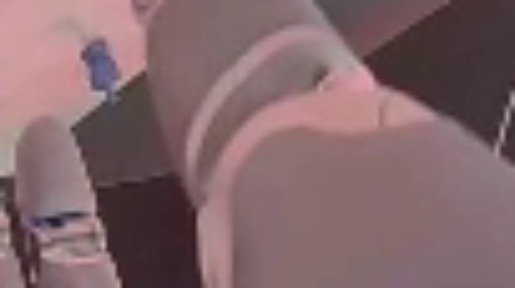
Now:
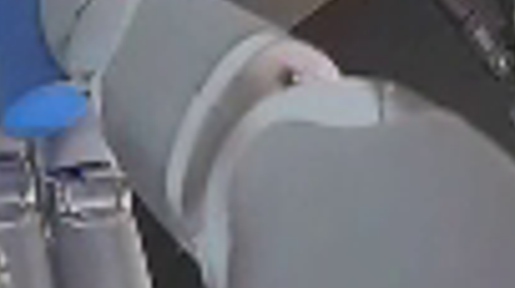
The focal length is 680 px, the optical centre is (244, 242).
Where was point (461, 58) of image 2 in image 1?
out of view
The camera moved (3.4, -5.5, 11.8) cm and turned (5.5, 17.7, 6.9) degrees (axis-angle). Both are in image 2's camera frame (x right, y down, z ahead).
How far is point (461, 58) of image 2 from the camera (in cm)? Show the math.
Match in image 1: out of view, so can't triangulate
Depth by eye ≈ 68.3 cm
